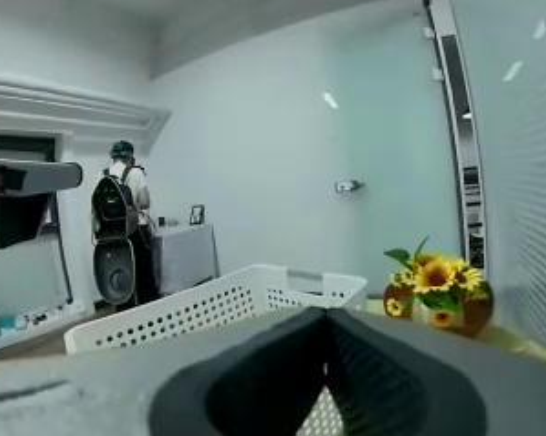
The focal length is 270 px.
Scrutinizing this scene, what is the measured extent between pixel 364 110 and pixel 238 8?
6.268ft

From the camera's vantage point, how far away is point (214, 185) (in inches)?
114.68

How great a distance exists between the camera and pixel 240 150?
105.01 inches

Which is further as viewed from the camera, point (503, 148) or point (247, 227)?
point (247, 227)

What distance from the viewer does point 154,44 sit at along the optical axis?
3260 millimetres

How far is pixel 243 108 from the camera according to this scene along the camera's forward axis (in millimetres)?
2575

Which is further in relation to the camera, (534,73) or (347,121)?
(347,121)

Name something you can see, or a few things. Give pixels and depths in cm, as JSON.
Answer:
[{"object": "basket", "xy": [209, 305], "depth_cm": 50.7}]

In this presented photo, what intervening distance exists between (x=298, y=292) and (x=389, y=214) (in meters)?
1.731

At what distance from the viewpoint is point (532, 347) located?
1.294ft

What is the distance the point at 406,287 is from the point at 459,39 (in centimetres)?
101.2

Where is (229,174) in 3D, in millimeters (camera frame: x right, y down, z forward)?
(-448, -434, 2785)

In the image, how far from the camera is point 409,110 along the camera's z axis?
70.28 inches

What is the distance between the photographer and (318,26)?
2.041 metres

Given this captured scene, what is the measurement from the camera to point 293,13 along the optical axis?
219.8cm

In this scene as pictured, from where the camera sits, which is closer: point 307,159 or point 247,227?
point 307,159

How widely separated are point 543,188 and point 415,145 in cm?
156.0

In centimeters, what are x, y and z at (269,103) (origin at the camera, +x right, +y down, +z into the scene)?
(-5.7, -105.4, 241.5)
